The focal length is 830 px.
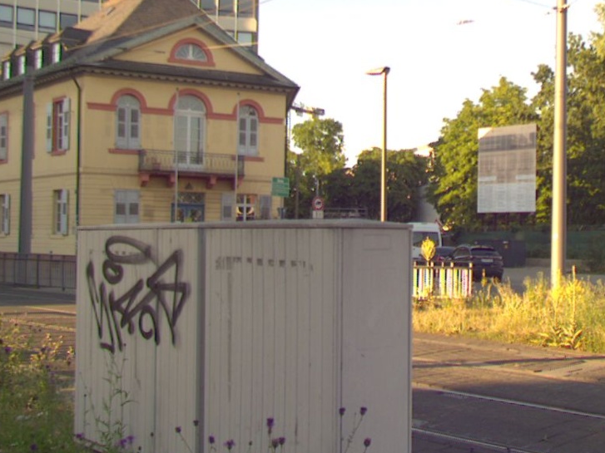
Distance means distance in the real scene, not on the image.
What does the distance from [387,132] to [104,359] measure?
7.75m

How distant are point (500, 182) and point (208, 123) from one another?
2644 cm

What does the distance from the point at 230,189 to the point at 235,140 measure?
2323mm

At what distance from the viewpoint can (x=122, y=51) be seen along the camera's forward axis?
37.7m

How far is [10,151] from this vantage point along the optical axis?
1732 inches

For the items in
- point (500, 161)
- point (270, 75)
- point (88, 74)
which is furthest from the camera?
point (500, 161)

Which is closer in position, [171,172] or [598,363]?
[598,363]

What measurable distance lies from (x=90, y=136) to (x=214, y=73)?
6.42m

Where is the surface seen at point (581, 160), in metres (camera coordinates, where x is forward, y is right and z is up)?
(65.95, 22.70, 5.21)

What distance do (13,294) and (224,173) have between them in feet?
57.5

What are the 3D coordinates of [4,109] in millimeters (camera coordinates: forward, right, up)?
(44733, -15432, 5937)

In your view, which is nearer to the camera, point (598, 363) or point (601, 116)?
point (598, 363)

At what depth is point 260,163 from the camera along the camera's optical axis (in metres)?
40.5

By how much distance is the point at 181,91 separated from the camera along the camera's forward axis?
3907 cm

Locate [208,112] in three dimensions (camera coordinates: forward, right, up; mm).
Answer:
(39578, -4383, 5215)

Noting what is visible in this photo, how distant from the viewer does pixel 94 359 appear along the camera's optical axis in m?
10.4

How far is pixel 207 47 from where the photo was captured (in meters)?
39.5

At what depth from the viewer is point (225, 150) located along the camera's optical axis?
3984cm

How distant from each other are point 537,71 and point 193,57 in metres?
32.8

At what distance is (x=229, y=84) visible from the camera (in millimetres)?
39390

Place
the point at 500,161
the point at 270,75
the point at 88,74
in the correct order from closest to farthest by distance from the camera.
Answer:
1. the point at 88,74
2. the point at 270,75
3. the point at 500,161

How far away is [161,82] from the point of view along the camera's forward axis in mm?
38370
